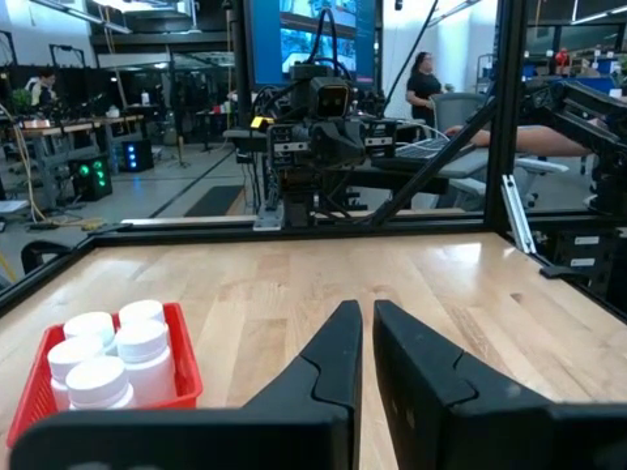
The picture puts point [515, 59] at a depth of 0.673 meters.
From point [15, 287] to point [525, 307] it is 0.649 meters.
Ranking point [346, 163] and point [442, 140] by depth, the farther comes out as point [442, 140].
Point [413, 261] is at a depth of 0.637 meters.
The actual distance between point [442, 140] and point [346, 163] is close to 0.817 meters.
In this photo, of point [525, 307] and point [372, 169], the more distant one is point [372, 169].
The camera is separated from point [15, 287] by 0.562 meters.
